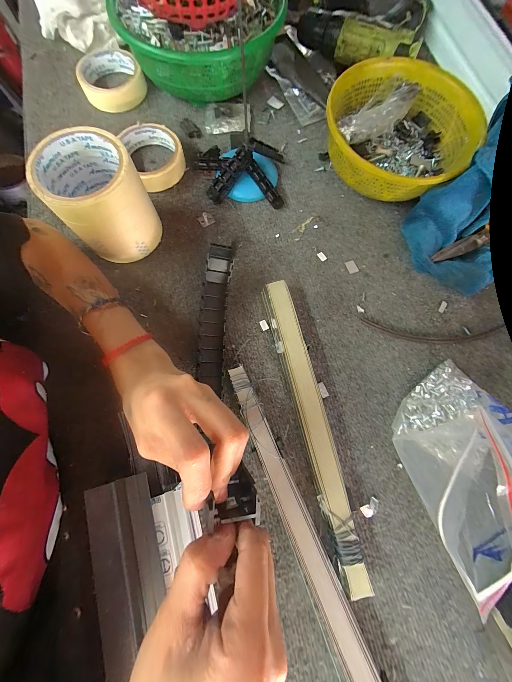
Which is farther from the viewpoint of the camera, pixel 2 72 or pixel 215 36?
pixel 2 72

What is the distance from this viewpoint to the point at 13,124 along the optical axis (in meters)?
1.132

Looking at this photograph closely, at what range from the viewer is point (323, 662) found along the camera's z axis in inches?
8.65

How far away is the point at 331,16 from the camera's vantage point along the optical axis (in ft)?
1.170

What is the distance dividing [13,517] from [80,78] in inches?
20.95

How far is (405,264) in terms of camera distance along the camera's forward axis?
31.7 centimetres

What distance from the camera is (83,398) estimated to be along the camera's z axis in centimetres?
26.6

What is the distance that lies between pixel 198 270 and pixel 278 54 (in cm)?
38.3

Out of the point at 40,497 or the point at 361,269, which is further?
the point at 361,269

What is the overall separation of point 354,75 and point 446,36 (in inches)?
11.20

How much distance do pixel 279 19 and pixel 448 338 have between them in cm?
47.3

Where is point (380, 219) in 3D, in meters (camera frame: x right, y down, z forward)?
(0.174, -0.169, 0.333)

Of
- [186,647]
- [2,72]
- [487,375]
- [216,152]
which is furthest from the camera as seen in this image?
[2,72]

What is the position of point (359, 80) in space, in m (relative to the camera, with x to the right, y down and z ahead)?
(0.138, -0.347, 0.318)

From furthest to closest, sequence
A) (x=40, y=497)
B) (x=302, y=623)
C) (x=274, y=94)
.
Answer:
(x=274, y=94)
(x=302, y=623)
(x=40, y=497)

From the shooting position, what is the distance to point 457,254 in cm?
31.2

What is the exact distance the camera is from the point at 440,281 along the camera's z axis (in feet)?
1.018

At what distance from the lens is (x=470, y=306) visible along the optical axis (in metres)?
0.305

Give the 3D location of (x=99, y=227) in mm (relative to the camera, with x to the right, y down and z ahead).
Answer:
(-158, -114, 241)

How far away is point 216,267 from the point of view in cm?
27.2

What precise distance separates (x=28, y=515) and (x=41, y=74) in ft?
1.966

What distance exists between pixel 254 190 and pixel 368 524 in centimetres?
42.0

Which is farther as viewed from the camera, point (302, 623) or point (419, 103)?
point (419, 103)
